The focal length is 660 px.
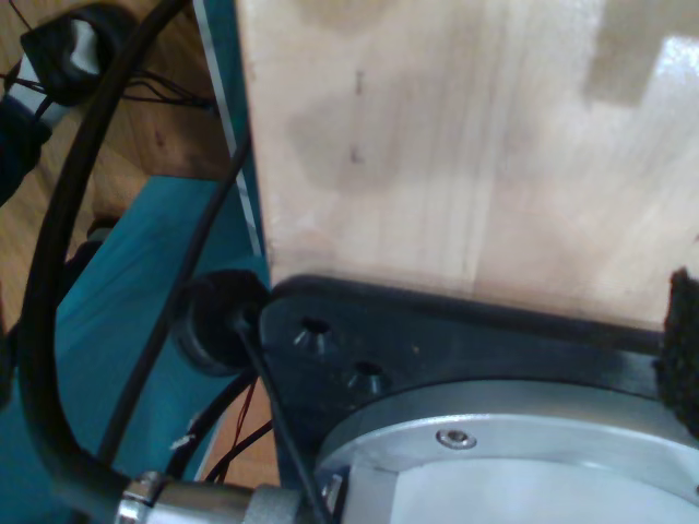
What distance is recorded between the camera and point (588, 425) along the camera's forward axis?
0.424ft

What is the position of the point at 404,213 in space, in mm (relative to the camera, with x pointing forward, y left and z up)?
(117, -10, 9)

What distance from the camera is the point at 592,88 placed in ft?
0.307

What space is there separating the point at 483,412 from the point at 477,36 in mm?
74

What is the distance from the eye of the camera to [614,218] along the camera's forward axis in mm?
108

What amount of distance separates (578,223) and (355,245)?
0.039 m

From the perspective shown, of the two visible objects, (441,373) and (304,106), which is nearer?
(304,106)

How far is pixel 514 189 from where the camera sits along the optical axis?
0.355 ft

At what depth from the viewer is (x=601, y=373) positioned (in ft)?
0.422

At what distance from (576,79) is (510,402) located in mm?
65

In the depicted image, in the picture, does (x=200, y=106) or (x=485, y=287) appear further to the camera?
(x=200, y=106)

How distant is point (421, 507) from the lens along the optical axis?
14.0 cm

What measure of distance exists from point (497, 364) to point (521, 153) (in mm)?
48

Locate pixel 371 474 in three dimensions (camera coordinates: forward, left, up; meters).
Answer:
(0.156, -0.006, -0.049)

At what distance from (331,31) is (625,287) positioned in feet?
0.222

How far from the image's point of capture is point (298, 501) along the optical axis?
0.157 metres

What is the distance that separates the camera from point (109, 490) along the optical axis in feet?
0.520

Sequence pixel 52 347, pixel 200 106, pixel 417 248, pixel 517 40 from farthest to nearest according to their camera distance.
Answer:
pixel 200 106 → pixel 52 347 → pixel 417 248 → pixel 517 40

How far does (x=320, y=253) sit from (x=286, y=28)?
45 mm

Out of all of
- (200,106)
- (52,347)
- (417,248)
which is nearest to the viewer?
(417,248)

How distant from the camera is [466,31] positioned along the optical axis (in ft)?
0.301

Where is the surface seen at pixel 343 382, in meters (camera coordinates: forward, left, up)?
(0.149, 0.001, -0.026)
